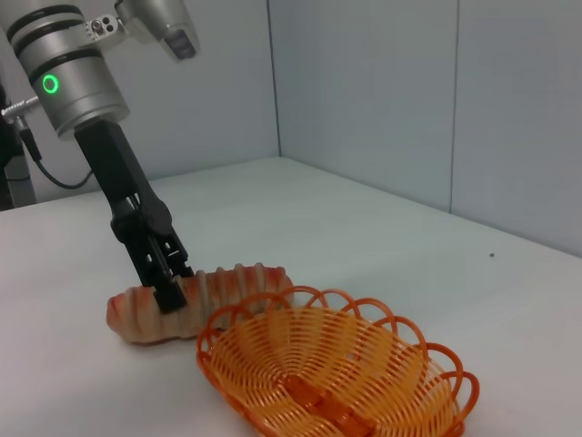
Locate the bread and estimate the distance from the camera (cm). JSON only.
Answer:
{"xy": [236, 281], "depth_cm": 43.4}

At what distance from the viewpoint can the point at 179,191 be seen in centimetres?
83.9

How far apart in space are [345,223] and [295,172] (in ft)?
0.869

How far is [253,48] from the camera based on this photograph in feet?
3.106

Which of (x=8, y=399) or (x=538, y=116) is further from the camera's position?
(x=538, y=116)

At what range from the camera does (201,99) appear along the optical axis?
925 mm

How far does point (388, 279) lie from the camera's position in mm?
512

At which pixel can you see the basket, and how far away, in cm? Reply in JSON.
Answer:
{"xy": [264, 364], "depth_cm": 36.6}

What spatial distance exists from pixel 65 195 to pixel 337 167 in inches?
16.76

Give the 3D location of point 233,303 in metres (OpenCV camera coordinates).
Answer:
(-0.049, 0.064, 0.421)

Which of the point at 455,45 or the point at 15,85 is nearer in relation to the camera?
the point at 455,45

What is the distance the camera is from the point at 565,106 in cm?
50.9

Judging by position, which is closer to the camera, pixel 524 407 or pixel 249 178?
pixel 524 407

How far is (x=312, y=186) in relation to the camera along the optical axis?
0.823 m

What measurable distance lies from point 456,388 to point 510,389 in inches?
2.91

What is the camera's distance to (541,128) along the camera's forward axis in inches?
21.10

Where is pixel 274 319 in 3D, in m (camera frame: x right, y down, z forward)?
(-0.016, 0.070, 0.387)

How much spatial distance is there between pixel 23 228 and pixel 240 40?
457mm

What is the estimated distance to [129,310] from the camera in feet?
1.355
